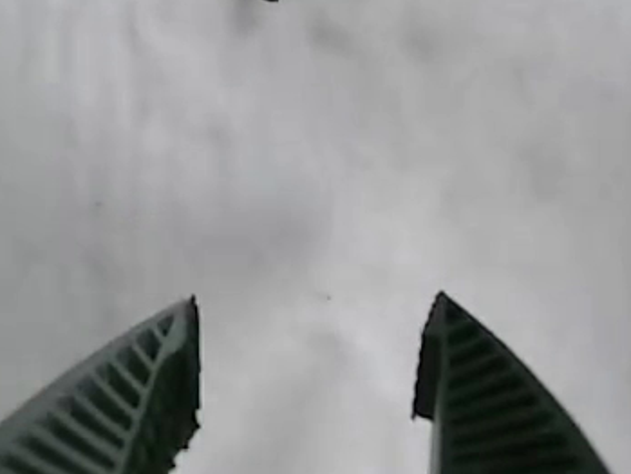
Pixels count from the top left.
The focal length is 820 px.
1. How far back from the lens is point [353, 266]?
14.6 centimeters, roughly.
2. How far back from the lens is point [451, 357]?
11.2 centimeters, roughly.
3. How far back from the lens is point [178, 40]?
13.8 centimeters, roughly.
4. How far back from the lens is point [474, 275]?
14.5 centimeters, roughly.
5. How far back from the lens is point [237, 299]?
14.8 centimeters, roughly.
